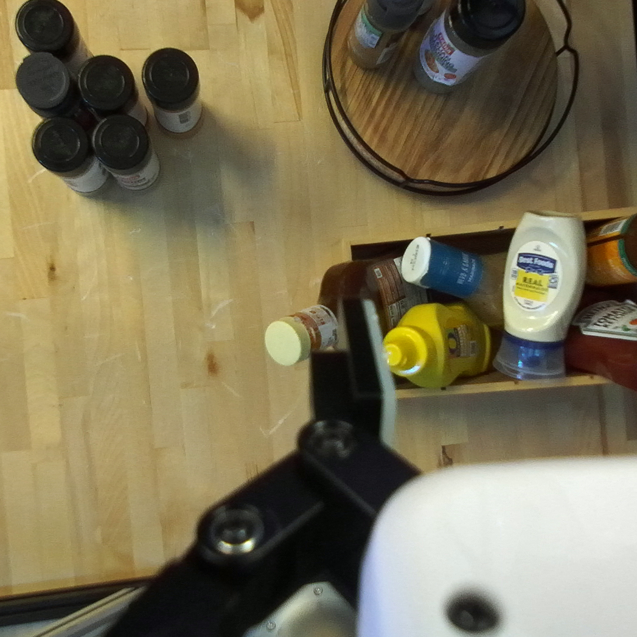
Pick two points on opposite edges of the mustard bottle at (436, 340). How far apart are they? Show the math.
True size ≈ 7.1 cm
Opposite edges: (427, 303), (447, 385)
Size in pixels = sqrt((447 - 427)^2 + (385 - 303)^2) = 84 px
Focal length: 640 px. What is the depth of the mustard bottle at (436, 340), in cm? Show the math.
Distance = focal length * true size / size in pixels = 640 * 7.1 / 84 = 54.1 cm
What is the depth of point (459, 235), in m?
0.551
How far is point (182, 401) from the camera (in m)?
0.616
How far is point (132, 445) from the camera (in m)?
0.611
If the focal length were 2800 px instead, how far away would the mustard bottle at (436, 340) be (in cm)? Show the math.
Distance = focal length * true size / size in pixels = 2800 * 7.1 / 84 = 236.7 cm
